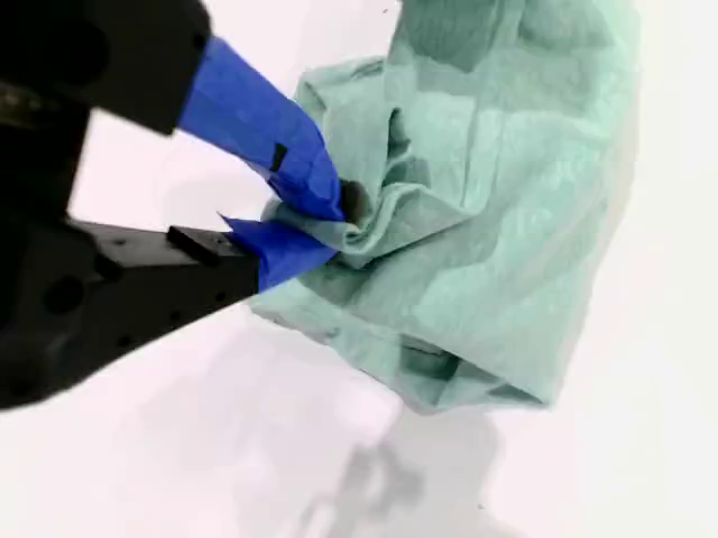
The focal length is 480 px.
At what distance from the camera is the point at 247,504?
0.23 metres

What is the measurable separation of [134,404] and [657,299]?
27.5 cm

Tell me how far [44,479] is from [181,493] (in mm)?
137

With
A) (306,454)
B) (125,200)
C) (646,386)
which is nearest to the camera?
(646,386)

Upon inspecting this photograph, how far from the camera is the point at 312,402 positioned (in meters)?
0.22

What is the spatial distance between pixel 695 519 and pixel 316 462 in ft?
0.45

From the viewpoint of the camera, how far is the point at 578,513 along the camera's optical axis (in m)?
0.15

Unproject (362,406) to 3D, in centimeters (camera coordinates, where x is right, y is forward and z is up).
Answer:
(-0.9, 20.0, -6.7)

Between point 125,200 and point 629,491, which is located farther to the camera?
point 125,200

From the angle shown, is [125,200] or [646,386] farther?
[125,200]

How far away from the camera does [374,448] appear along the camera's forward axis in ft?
0.64

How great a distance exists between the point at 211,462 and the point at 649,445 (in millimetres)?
202

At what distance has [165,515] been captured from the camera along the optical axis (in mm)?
263

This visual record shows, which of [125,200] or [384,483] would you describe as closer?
[384,483]

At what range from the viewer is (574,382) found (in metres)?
0.16

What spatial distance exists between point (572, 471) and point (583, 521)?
16mm

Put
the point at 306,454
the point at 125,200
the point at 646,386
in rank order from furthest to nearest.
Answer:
the point at 125,200
the point at 306,454
the point at 646,386

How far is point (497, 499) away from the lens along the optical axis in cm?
16.7

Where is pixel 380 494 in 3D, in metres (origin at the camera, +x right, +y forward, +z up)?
(-0.001, 0.192, -0.102)

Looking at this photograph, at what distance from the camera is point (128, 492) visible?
11.03 inches

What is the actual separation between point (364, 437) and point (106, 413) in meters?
0.19

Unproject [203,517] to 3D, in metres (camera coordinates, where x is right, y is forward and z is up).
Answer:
(-0.090, 0.247, -0.142)

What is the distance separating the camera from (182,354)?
26.4cm
